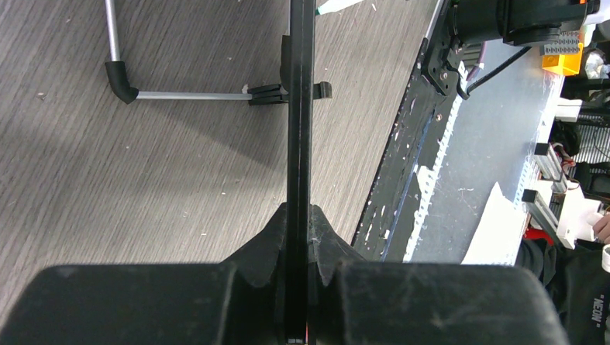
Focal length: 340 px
camera range to the board at <301, 98> = 7.8 centimeters
camera range to pixel <156, 110> = 22.4 centimeters
camera range to pixel <167, 5> = 22.0 centimeters
camera range to the metal stand leg at <115, 52> = 20.2 centimeters
camera range to pixel <177, 143> = 23.7 centimeters
camera range to pixel <85, 72> = 19.6 centimeters
